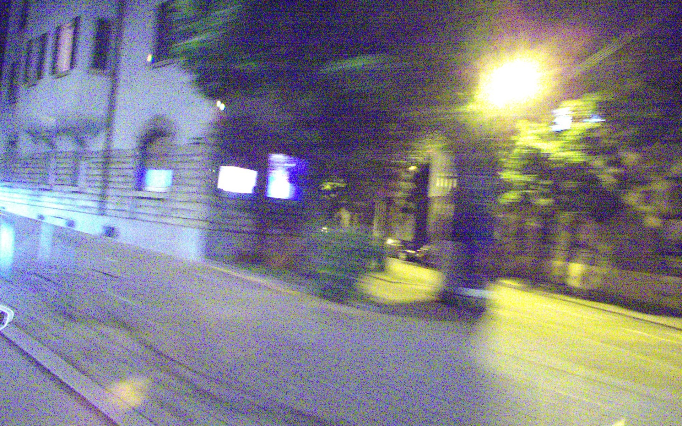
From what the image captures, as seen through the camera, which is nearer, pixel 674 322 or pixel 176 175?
pixel 176 175

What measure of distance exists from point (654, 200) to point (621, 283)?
380 centimetres

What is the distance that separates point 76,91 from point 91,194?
306 centimetres

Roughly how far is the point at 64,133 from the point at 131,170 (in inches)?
159

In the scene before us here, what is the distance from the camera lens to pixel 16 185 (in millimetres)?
14661

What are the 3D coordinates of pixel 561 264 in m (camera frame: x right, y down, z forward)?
(11.70, 2.15, 18.76)

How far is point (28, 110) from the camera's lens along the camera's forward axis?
12564mm

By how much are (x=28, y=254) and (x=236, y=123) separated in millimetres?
5128

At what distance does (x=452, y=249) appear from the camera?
8.42m

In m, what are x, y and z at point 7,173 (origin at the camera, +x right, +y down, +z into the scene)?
(-14.88, -2.10, 15.57)

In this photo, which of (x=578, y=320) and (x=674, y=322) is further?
(x=674, y=322)

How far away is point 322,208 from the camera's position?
7.58 m

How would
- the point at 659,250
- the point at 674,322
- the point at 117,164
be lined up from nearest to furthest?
the point at 117,164
the point at 674,322
the point at 659,250

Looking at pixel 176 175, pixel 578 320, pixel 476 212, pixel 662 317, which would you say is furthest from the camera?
pixel 662 317

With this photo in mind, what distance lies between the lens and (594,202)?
46.8 feet

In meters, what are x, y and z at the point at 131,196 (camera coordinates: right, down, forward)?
(-6.11, -0.72, 10.14)

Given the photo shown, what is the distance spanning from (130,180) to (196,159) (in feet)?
9.76

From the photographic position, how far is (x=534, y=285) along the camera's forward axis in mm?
16121

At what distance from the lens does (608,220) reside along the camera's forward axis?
55.2 feet

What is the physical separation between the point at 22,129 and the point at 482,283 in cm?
1674

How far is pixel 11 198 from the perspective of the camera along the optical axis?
15.0 metres

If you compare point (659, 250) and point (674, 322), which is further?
point (659, 250)

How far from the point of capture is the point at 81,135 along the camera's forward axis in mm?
11503
